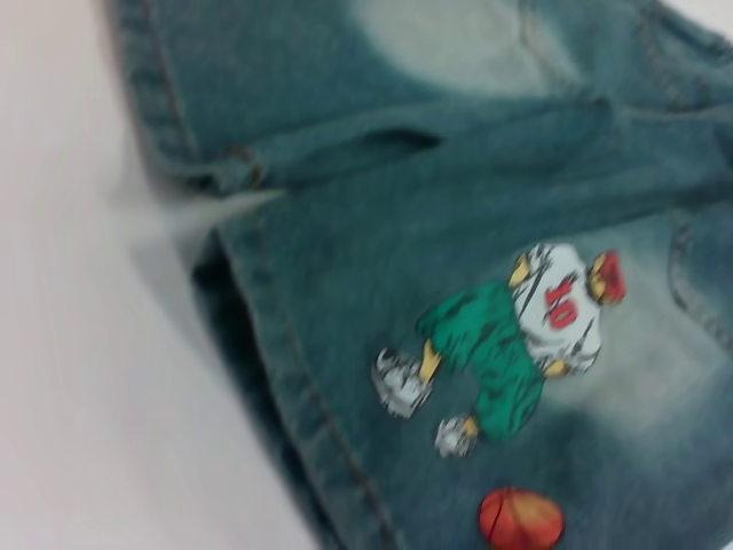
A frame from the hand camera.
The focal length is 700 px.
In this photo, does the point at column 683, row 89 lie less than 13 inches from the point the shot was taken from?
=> no
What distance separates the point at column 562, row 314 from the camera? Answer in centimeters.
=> ~32 centimeters
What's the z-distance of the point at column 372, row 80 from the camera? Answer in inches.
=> ~13 inches
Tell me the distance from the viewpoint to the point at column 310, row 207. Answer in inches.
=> ~11 inches
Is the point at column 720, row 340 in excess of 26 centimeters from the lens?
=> yes
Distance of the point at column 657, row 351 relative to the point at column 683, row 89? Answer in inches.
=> ~10 inches
